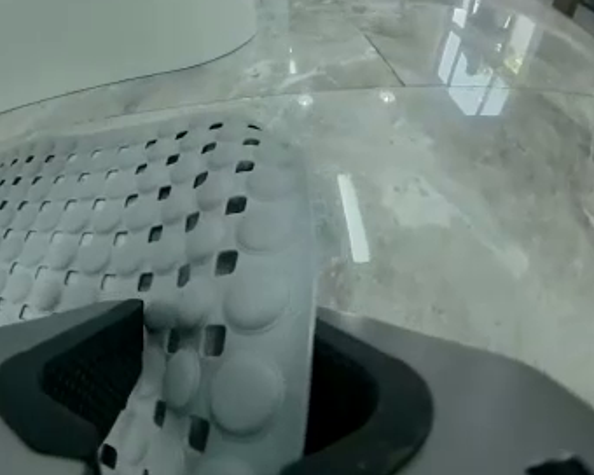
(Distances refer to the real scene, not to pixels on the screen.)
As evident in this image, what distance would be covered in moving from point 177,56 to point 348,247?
24.9 cm

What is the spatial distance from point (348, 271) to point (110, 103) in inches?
10.47

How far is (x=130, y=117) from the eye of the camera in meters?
0.19

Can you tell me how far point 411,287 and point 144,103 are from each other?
25.2 centimetres

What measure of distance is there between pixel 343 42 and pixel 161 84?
20.3cm

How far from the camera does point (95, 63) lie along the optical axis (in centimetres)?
19.1

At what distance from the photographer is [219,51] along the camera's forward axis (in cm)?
22.7

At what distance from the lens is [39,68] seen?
0.17 m

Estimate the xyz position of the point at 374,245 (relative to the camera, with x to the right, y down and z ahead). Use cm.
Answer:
(3.8, 0.4, 13.7)

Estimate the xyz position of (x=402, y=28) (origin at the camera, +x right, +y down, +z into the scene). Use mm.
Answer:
(146, -237, 265)

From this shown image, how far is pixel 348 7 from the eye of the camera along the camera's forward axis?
0.30 metres

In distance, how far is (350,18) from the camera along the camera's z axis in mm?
281

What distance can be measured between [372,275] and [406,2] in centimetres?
43.9

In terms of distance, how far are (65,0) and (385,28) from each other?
363 mm

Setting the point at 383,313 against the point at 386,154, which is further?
the point at 386,154

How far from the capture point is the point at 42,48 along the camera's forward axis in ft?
0.50

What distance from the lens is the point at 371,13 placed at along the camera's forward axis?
0.955 ft

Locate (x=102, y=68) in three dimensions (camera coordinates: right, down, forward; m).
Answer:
(-0.210, -0.184, 0.199)

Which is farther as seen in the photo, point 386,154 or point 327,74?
point 327,74

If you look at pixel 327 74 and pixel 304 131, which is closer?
pixel 304 131

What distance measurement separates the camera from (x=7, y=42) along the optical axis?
0.418 ft
